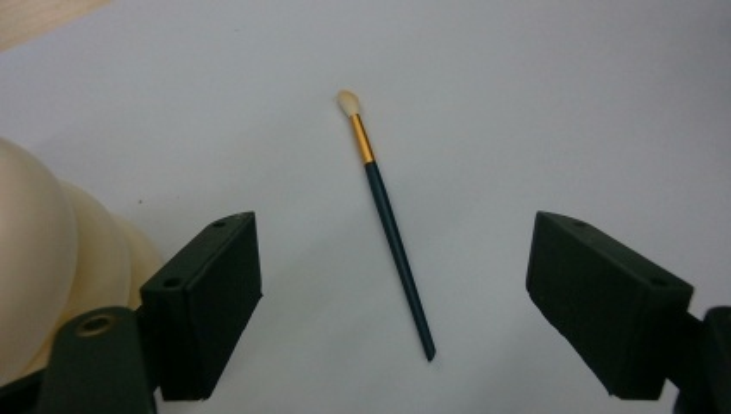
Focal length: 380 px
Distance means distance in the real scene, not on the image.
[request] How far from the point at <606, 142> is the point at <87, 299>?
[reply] about 0.281 metres
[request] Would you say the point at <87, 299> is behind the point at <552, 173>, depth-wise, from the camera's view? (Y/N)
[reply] N
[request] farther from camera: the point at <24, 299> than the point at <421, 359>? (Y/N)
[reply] N
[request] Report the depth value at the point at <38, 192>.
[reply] about 0.110 metres
